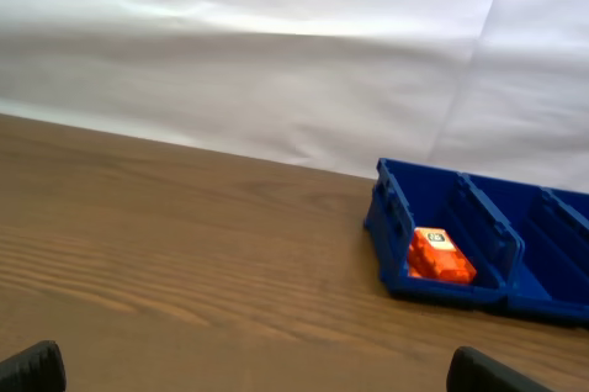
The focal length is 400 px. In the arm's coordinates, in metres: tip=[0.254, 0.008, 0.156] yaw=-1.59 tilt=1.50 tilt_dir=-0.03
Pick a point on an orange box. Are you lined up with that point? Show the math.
Orange box: pixel (438, 263)
Where the gripper would land if lowered straight down: below the picture
Offset right in the picture: about 0.181 m
Offset up in the picture: about 0.246 m
Picture right, in the arm's axes = (cos(yaw), sin(yaw)) = (cos(-1.59), sin(-1.59)) = (-0.019, -1.000)
Picture up, in the arm's axes = (-sin(yaw), cos(yaw)) = (1.000, -0.019)
Move = offset right * picture right + offset up * picture up = 0.181 * (-0.019, -1.000) + 0.246 * (1.000, -0.019) = (0.243, -0.186) m
Goal = tip + move = (0.254, 0.008) + (0.243, -0.186) = (0.497, -0.178) m
Length of the move = sqrt(0.243^2 + (-0.186)^2) = 0.306 m
Lined up (within 0.02 m)? 0.306 >= 0.02, so no
